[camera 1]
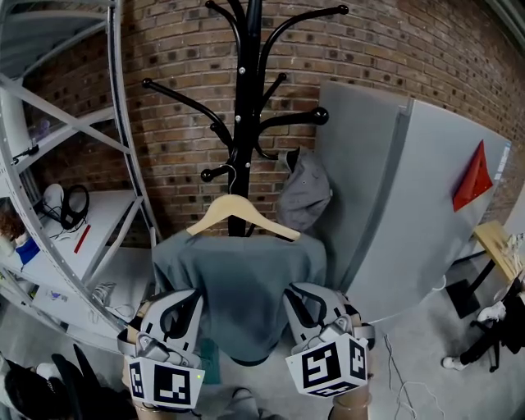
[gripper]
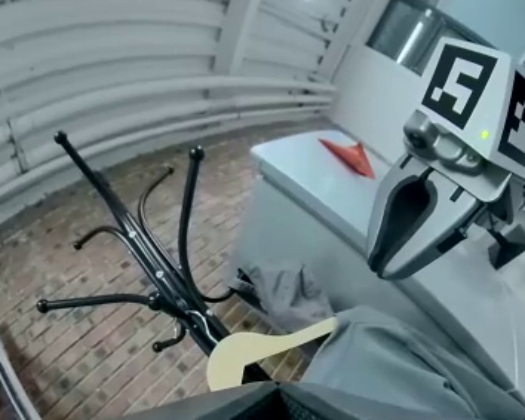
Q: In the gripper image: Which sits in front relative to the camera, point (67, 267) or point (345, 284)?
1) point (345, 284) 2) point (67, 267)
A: 1
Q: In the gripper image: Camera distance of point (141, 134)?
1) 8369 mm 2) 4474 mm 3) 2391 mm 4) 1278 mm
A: 4
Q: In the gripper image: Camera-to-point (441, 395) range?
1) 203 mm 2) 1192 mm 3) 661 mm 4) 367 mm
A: 1
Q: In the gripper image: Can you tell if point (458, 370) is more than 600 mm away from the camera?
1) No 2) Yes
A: 1
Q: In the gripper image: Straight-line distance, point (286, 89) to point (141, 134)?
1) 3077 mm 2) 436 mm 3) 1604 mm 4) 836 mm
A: 3
